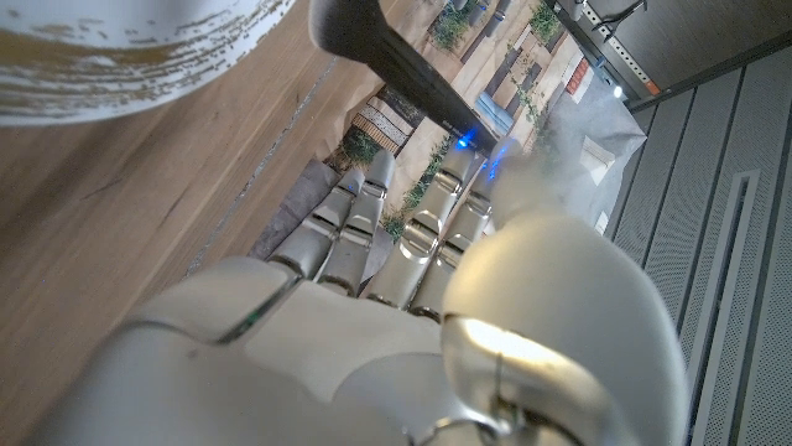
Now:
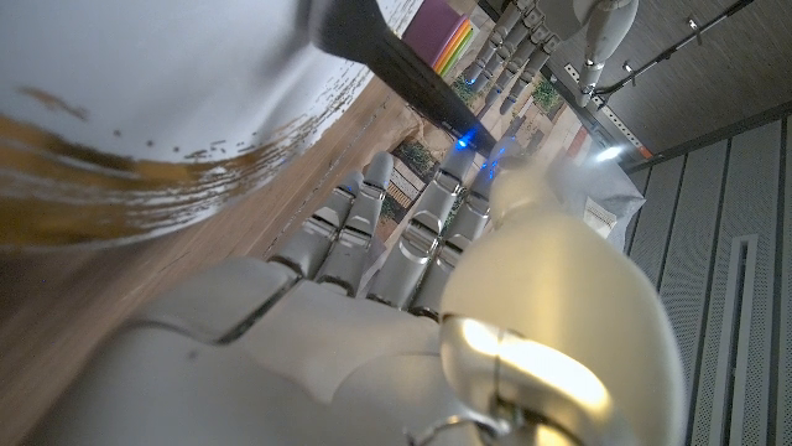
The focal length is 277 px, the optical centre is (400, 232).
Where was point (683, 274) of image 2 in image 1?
[680, 214]
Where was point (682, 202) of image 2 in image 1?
[686, 140]
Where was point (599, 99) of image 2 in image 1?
[606, 29]
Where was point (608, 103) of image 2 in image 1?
[615, 33]
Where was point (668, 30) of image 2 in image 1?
out of view
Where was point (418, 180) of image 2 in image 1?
[406, 123]
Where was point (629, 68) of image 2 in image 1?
out of view
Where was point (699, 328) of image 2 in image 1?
[690, 266]
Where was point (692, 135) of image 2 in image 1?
[704, 66]
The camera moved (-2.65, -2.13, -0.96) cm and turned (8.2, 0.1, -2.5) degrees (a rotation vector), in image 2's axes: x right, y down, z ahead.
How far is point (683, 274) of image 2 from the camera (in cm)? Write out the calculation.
Match in image 1: (680, 214)
Lens distortion: small
Without the rotation = (680, 214) rotated by (-8.2, -0.1, 2.5) degrees = (680, 266)
Disparity in y = 266 - 274 = -8 px, too small to triangulate
Depth by eye ≈ 144.8 cm
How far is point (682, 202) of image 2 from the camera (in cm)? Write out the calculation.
Match in image 1: (686, 140)
Lens distortion: small
Without the rotation = (686, 140) rotated by (-8.2, -0.1, 2.5) degrees = (678, 194)
Disparity in y = 194 - 202 = -8 px, too small to triangulate
Depth by eye ≈ 168.6 cm
